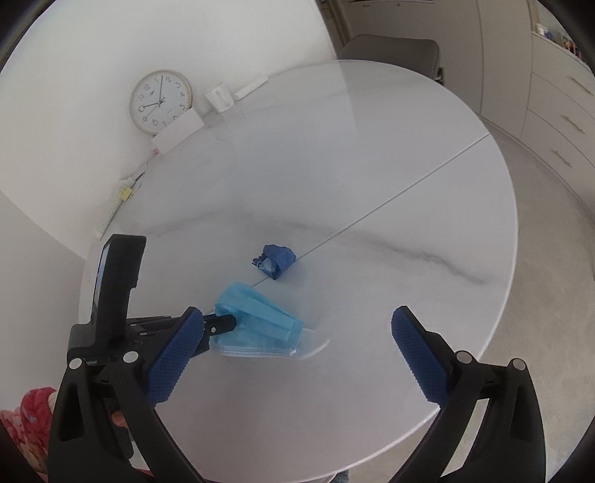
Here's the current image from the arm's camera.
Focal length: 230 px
Please compare the wrapper at 274,260 and the point at 196,229 and say which is nearer to the camera. Reply in plain English. -> Pretty sure it's the wrapper at 274,260.
Find a wall clock. Give the pixel, then the depth in centimetres. -> 160,101, 60 cm
Depth to the point at 334,399, please. No need to be exact. Reply in plain English. -> 18 cm from the camera.
Locate the mask and estimate the distance from the camera (centimetres). -> 260,319, 23 cm
Of the point at 398,164 and the point at 345,376, which is a longer way from the camera? Reply in plain English. -> The point at 398,164 is the more distant one.
How far is the white box at 178,130 from where the picture was taken? No need to be exact. Reply in plain English. -> It's about 65 cm away.
